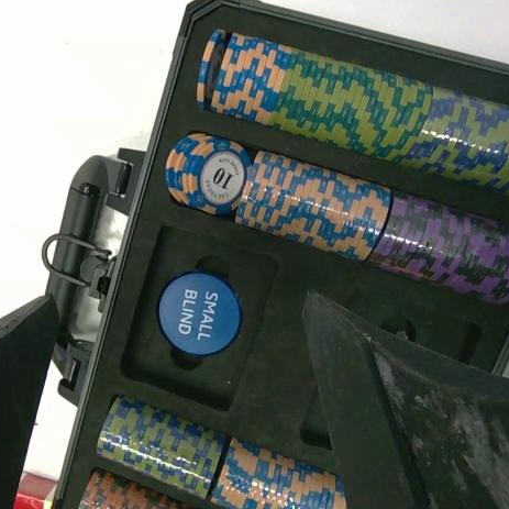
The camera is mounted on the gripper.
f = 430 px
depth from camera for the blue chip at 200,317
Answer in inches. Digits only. 10
